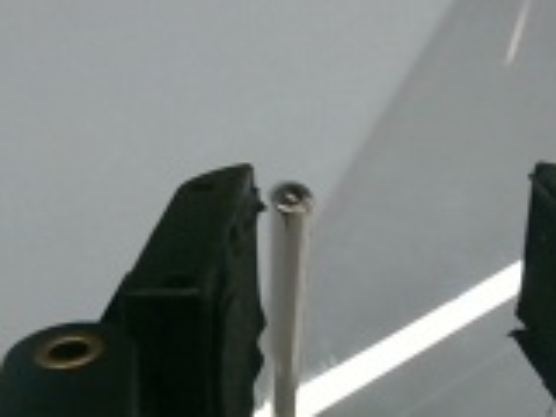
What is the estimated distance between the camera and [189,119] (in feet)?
0.71

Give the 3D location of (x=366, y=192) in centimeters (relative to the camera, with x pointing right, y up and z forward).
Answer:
(2.3, 0.4, 19.7)

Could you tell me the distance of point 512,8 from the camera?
0.25 meters

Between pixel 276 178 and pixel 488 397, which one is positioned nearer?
pixel 488 397

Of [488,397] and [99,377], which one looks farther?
[488,397]

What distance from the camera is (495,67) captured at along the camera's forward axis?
0.23 metres

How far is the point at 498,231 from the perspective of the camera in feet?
0.62

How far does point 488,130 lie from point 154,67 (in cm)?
10.0

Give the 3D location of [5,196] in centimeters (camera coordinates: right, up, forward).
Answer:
(-6.9, 0.3, 19.9)

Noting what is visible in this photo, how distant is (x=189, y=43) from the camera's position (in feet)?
0.79

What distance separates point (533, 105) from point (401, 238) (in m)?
0.07

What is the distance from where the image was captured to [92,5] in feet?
0.83

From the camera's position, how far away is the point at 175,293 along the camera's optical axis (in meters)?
0.08

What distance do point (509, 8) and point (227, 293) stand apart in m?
0.20

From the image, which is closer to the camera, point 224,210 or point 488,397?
point 224,210

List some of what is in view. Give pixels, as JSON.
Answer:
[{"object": "thin metal screw", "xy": [290, 321]}]

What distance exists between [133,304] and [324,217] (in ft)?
0.37

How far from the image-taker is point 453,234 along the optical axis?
0.613ft
